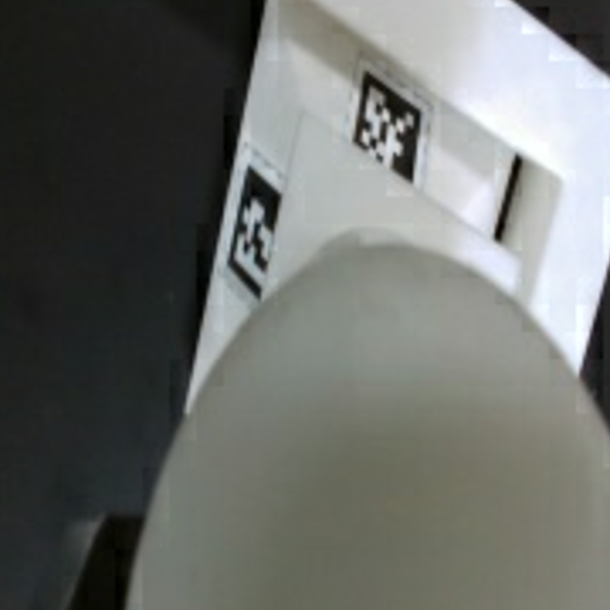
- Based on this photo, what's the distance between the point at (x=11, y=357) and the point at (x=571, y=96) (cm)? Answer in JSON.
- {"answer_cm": 18.6}
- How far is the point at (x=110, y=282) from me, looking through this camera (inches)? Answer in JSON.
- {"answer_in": 7.3}
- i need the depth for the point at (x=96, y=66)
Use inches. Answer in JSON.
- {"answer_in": 6.9}
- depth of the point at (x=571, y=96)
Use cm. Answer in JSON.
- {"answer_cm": 15.2}
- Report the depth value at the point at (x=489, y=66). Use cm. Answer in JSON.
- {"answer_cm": 14.9}
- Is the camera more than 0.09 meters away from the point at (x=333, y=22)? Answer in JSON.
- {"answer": true}
